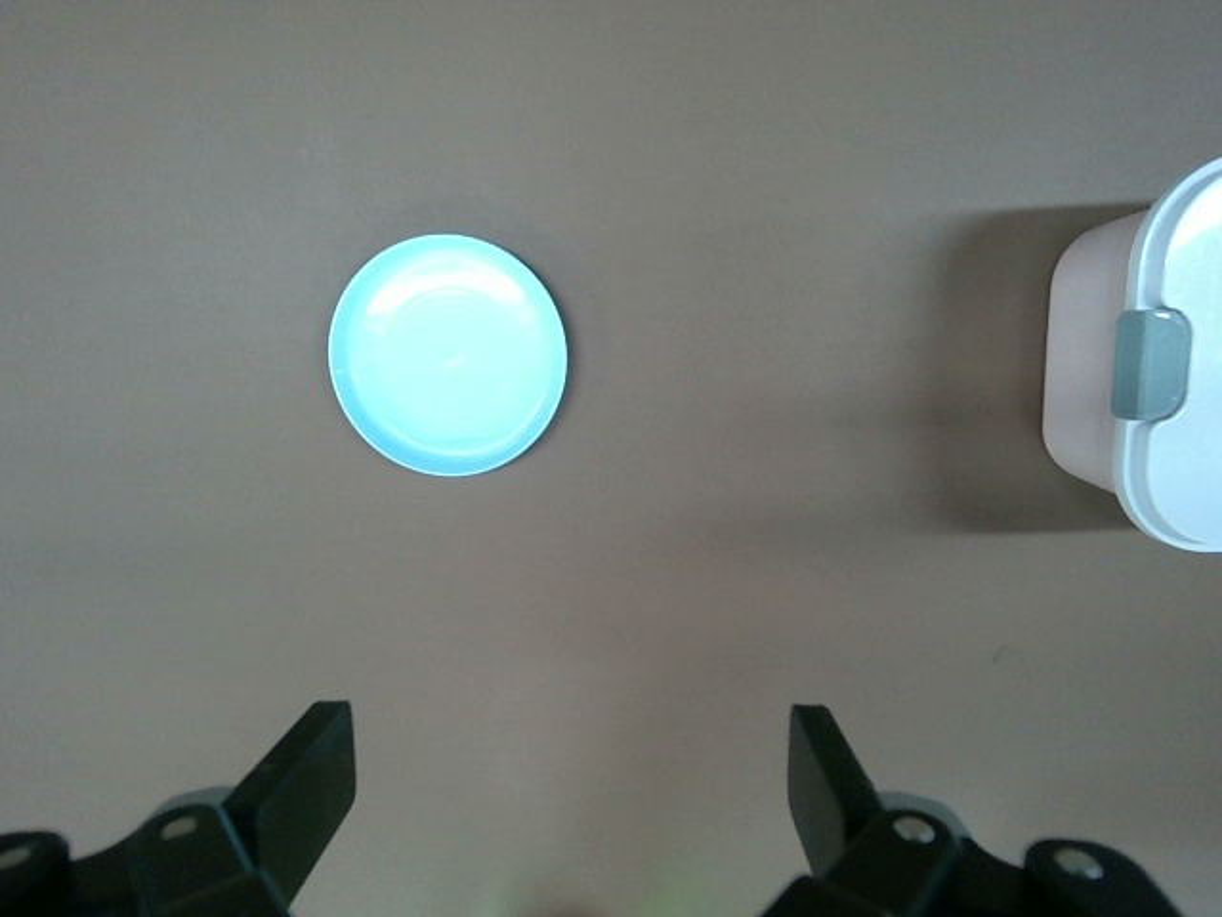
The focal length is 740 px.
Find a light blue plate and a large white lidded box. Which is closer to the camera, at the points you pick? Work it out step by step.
Light blue plate: at (449, 356), depth ≈ 58.3 cm
Large white lidded box: at (1165, 383), depth ≈ 43.3 cm
Comparison: 43.3 < 58.3
Answer: large white lidded box
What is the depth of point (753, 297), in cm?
58.0
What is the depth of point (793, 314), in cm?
58.2
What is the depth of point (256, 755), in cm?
65.4
